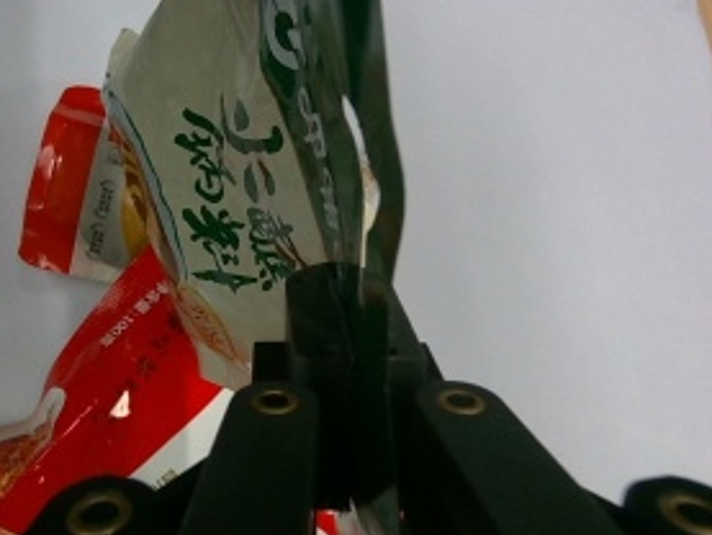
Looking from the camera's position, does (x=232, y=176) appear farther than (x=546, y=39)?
No

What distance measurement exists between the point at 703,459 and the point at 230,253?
325 mm

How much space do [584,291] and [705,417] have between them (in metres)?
0.102

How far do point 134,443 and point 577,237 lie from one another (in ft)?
0.870

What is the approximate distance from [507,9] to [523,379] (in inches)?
8.99

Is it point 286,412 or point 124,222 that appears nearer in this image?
point 286,412

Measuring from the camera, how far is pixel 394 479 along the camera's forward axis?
68 mm

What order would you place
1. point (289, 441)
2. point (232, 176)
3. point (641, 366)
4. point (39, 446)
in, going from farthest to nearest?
point (641, 366) → point (39, 446) → point (232, 176) → point (289, 441)

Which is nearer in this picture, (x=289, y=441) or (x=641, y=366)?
(x=289, y=441)

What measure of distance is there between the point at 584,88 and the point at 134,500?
0.384 m

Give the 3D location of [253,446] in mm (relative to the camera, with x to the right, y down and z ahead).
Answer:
(-11, 19, 60)

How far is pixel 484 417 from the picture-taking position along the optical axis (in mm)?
67

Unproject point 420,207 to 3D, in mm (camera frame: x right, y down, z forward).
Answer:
(33, -32, 307)

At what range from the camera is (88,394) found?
7.94 inches

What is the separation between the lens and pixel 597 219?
1.152 feet

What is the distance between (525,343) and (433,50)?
0.175m

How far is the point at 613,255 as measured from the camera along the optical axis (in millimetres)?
349

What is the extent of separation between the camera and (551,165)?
13.68 inches

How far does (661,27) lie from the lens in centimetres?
41.3

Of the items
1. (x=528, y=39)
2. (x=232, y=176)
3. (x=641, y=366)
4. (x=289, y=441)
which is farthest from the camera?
(x=528, y=39)

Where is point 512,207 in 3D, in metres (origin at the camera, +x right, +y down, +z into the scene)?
(0.087, -0.034, 0.330)

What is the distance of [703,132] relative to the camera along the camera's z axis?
1.321ft

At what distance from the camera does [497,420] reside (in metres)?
0.067
